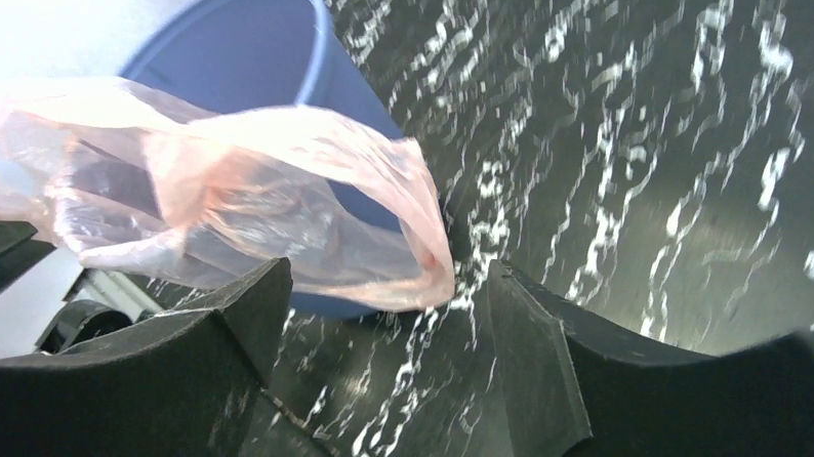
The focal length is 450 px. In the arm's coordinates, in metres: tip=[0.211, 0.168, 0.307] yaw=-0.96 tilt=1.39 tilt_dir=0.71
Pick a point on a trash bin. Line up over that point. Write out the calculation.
Trash bin: pixel (246, 52)
Spot straight below the gripper: (555, 378)
Offset right in the picture ≈ -0.189 m
Offset up in the picture ≈ 0.270 m
Picture right, in the arm's axes = (cos(yaw), sin(yaw)) = (cos(-0.96), sin(-0.96)) = (0.574, -0.819)
Picture up, in the arm's axes = (-sin(yaw), cos(yaw)) = (0.819, 0.574)
Move = offset right · picture right + offset up · picture up = -0.189 · (0.574, -0.819) + 0.270 · (0.819, 0.574) = (0.113, 0.310) m
Goal = tip + move = (0.211, 0.168) + (0.113, 0.310) = (0.324, 0.478) m
Distance to move = √(0.113² + 0.310²) = 0.330 m
Lined up before moving (within 0.02 m)? 0.330 ≥ 0.02, so no
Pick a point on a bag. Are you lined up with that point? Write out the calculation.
Bag: pixel (179, 191)
Spot straight below the gripper: (555, 378)
Offset right in the picture ≈ -0.108 m
Offset up in the picture ≈ 0.056 m
Picture right, in the arm's axes = (cos(yaw), sin(yaw)) = (cos(-0.96), sin(-0.96)) = (0.574, -0.819)
Picture up, in the arm's axes = (-sin(yaw), cos(yaw)) = (0.819, 0.574)
Move = offset right · picture right + offset up · picture up = -0.108 · (0.574, -0.819) + 0.056 · (0.819, 0.574) = (-0.016, 0.121) m
Goal = tip + move = (0.211, 0.168) + (-0.016, 0.121) = (0.195, 0.289) m
Distance to move = √((-0.016)² + 0.121²) = 0.122 m
Lined up (within 0.02 m)? 0.122 ≥ 0.02, so no
